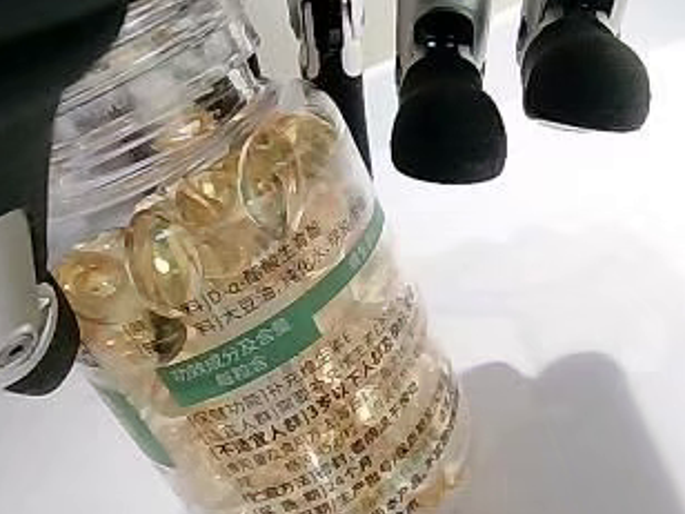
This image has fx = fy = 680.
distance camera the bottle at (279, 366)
3.8 in
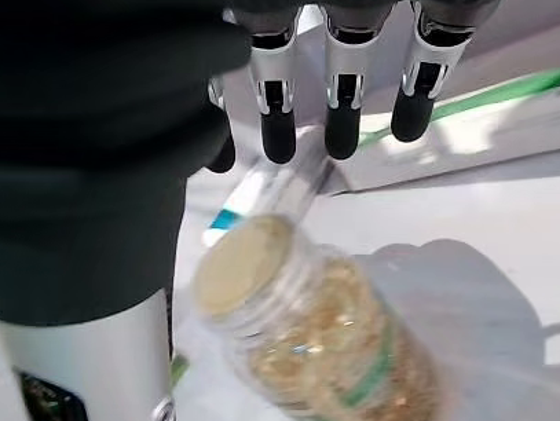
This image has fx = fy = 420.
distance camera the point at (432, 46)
4.5 in
